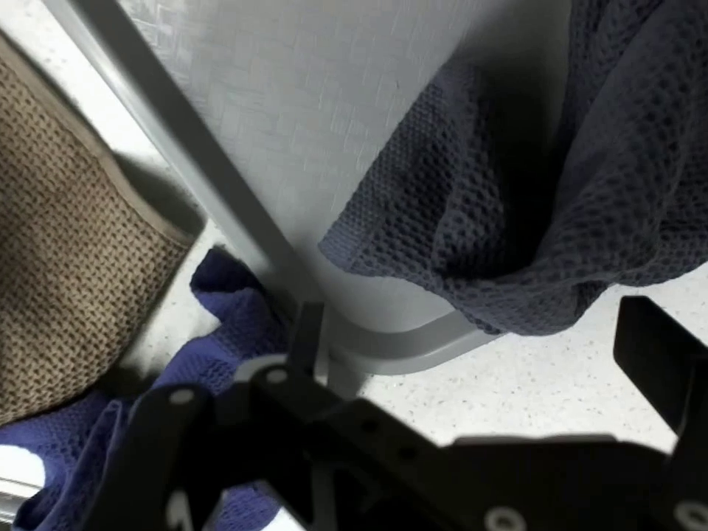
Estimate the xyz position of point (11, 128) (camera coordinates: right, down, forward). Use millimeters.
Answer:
(-158, -63, 253)

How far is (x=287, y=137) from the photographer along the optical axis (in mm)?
260

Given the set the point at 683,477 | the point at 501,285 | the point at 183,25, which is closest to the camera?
the point at 683,477

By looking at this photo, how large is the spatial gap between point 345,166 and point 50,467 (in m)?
0.24

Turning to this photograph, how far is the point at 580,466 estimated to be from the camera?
86 millimetres

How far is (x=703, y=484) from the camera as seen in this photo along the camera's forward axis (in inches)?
2.89

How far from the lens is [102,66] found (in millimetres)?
229

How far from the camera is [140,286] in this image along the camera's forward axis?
275mm

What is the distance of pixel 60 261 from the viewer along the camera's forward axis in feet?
0.89

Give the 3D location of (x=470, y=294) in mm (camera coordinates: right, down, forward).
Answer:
(43, 11, 195)

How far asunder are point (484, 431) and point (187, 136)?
26.0 cm

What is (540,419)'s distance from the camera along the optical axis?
1.166 feet

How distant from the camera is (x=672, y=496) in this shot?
2.82 inches

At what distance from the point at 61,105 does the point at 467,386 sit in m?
0.27

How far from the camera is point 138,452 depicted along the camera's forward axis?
0.09m

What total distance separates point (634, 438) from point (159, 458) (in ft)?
1.19

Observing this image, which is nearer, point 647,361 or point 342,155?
point 647,361

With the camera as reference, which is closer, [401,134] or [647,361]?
[647,361]

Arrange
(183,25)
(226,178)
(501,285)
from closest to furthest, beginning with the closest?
(501,285)
(183,25)
(226,178)

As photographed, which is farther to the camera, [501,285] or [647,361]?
[501,285]

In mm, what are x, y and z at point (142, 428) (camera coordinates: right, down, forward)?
(-37, 29, 97)

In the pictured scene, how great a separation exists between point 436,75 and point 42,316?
0.22 metres

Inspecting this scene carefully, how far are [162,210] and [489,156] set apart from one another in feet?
0.55
